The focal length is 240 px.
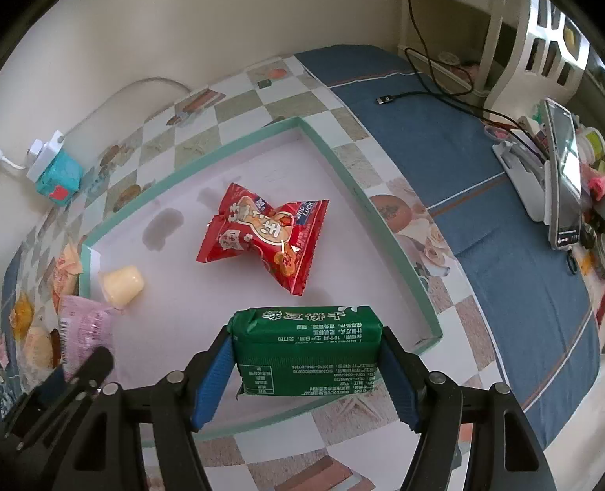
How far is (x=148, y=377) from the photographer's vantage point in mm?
161

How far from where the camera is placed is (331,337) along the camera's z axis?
96 millimetres

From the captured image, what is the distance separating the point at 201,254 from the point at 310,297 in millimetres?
88

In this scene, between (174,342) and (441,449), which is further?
(174,342)

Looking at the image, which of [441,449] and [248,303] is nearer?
[441,449]

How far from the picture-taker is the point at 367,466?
11.6 cm

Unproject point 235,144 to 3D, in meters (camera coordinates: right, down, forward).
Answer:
(-0.066, -0.101, 0.219)

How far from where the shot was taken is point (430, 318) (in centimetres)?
13.7

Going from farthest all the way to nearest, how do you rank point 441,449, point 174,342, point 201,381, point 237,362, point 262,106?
point 262,106, point 174,342, point 237,362, point 201,381, point 441,449

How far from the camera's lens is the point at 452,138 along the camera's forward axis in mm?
228

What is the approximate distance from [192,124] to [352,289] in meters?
0.313

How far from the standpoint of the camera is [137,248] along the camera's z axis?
21.7 centimetres

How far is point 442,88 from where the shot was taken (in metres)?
0.273

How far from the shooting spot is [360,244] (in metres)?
0.185

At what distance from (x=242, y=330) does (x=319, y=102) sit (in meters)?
0.282

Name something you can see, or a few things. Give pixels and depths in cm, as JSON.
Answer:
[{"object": "red packet", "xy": [266, 240], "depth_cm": 15.4}]

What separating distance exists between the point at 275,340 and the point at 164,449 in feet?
0.217

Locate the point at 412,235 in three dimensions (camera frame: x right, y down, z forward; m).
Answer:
(0.091, -0.009, 0.186)
